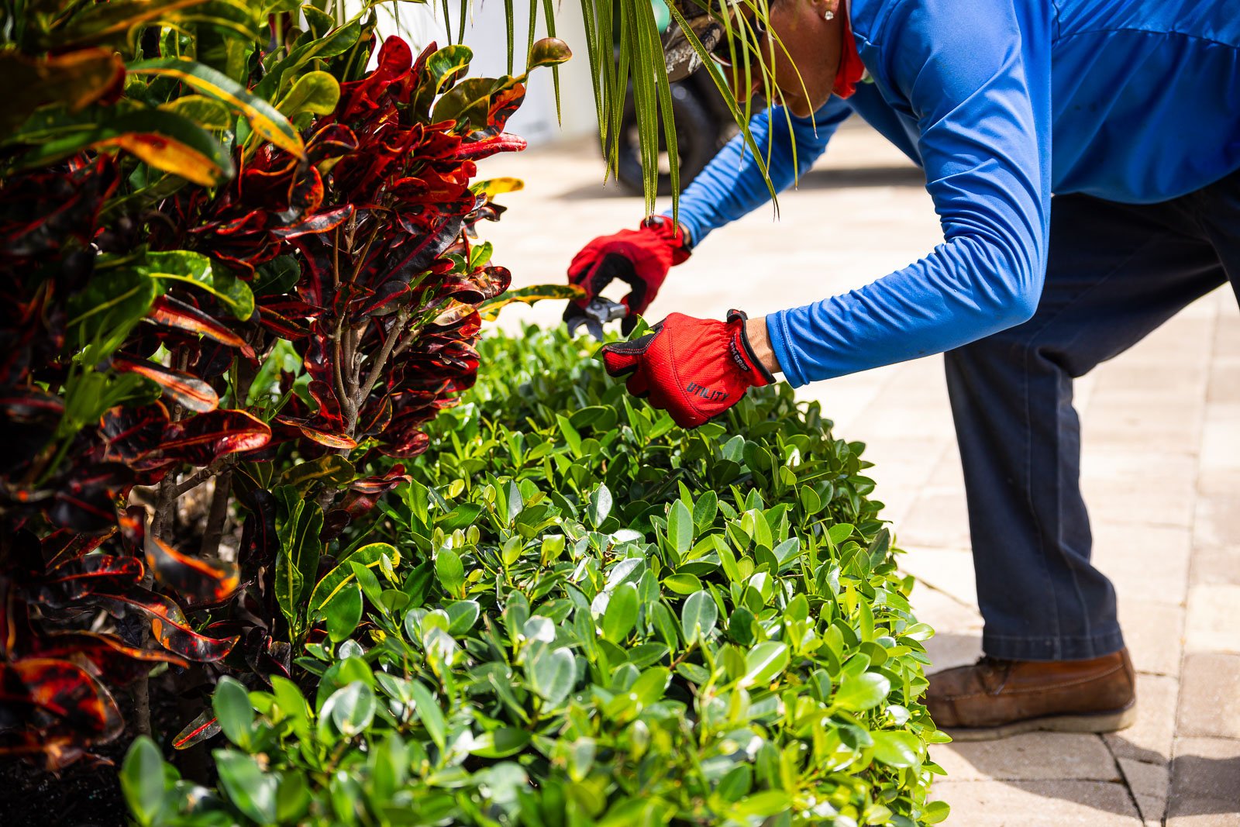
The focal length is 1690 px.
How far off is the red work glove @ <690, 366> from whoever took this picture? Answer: 1.79 metres
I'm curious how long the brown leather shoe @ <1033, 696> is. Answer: 0.29 metres
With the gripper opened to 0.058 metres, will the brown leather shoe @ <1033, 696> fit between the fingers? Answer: no
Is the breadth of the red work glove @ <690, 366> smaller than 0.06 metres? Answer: no
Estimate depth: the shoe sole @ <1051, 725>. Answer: 2.34 metres
